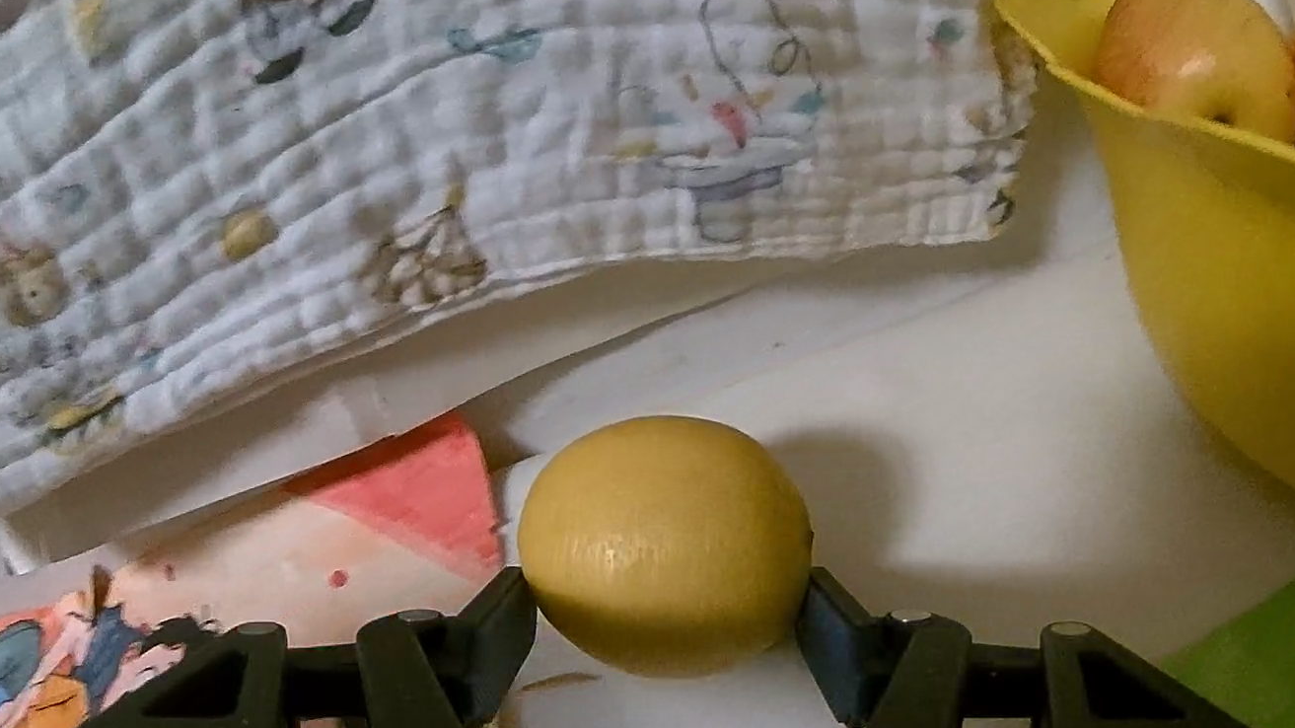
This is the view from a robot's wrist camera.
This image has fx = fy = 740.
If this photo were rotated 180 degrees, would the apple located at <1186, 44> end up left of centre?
Yes.
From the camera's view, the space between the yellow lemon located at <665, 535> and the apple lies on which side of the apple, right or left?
Left.
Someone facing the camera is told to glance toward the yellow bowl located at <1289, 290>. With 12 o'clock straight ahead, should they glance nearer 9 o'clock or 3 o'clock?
9 o'clock.
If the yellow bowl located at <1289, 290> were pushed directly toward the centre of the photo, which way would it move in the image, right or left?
Left.
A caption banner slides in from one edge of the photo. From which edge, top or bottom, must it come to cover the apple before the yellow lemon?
Top.
